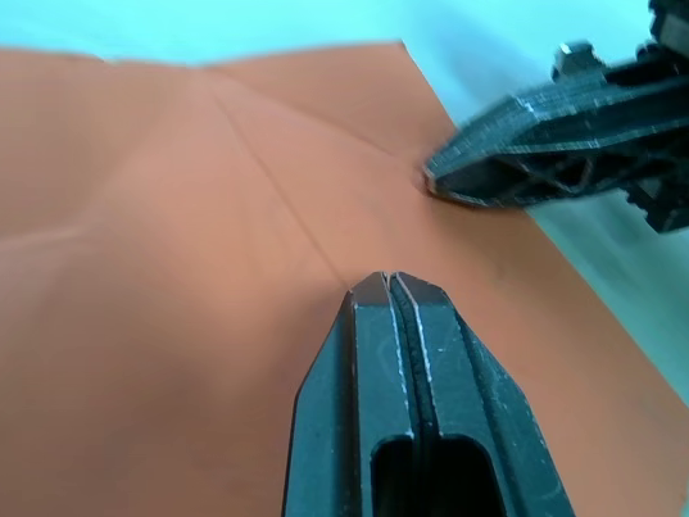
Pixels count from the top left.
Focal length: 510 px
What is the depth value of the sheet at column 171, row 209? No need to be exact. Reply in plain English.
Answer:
The depth is 101 millimeters.
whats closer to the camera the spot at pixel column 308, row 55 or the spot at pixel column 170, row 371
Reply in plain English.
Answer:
The spot at pixel column 170, row 371, it seems.
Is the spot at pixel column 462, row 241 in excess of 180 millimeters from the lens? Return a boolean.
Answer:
False
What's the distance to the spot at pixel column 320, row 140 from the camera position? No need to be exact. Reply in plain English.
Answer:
127 millimeters from the camera.
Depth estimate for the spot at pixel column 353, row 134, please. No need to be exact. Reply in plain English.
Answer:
It's about 133 millimeters away.
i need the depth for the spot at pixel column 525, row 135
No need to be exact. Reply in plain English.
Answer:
About 112 millimeters from the camera.
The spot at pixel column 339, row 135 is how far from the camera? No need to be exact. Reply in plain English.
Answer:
Approximately 130 millimeters.
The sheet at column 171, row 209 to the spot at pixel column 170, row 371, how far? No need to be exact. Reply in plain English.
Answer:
They're about 32 millimeters apart.
